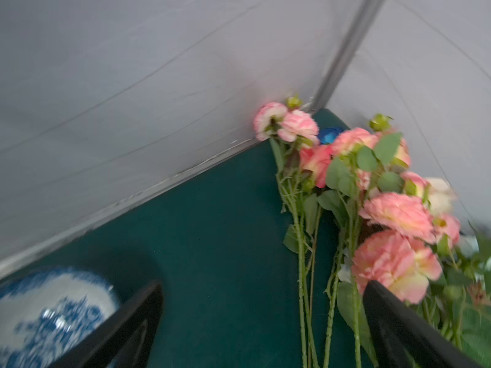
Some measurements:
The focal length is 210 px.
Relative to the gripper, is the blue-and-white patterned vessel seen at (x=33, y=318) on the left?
yep
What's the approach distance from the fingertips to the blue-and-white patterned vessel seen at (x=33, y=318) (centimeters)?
4.5
